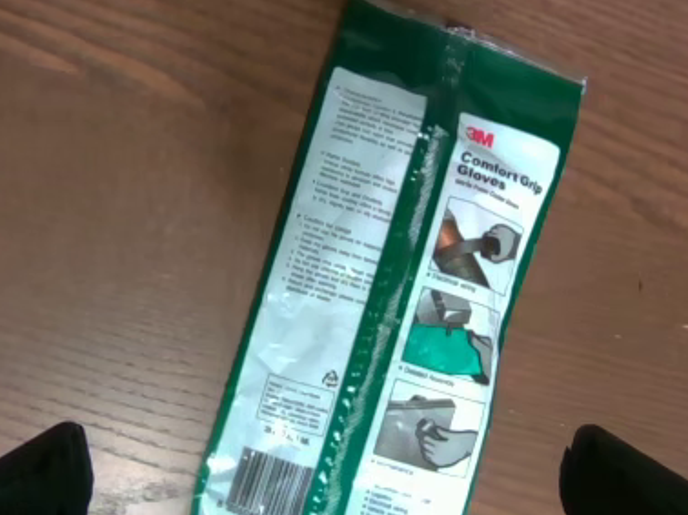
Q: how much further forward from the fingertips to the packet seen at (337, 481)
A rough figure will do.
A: 0.14 m along the approach axis.
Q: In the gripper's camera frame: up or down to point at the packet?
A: Shift down, then it points at the packet.
